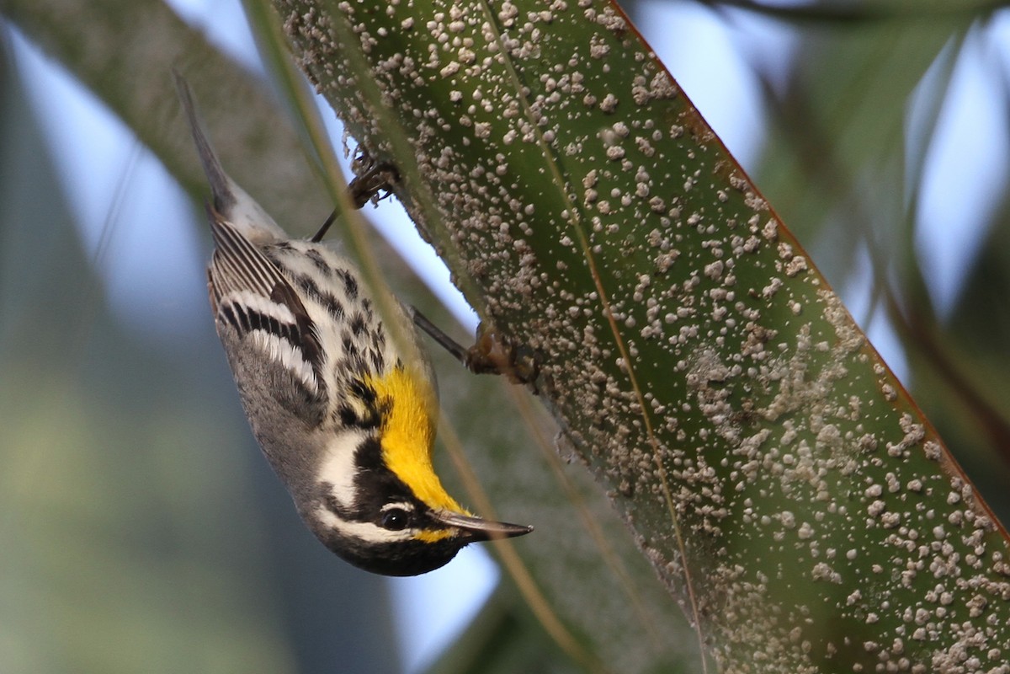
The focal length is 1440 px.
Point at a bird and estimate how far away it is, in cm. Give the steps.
Position in the image: (332, 388)
Edges: (175, 72), (429, 570)
Size in the image = √((429 − 175)² + (570 − 72)²) = 559 px
Real size ≈ 9.8 cm
Distance = focal length × real size / size in the image = 1440 × 9.8 / 559 = 25.2 cm
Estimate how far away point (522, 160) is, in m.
0.141
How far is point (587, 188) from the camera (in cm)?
14.1
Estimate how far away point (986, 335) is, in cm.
17.1
